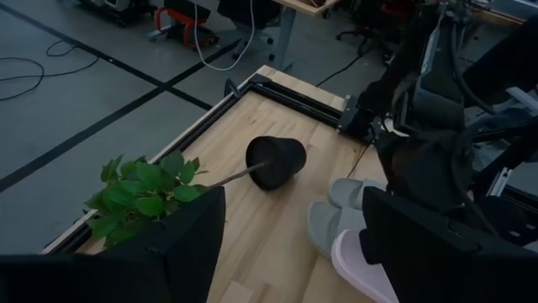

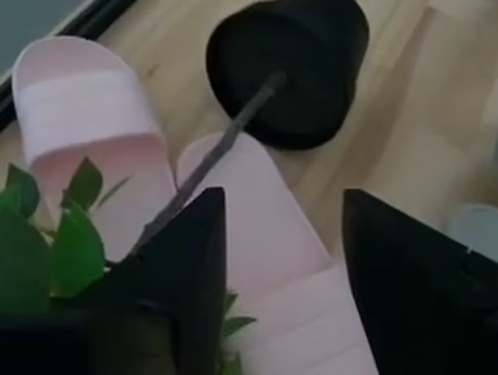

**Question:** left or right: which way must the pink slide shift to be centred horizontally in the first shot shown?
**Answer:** left

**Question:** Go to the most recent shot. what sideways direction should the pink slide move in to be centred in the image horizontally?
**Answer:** right

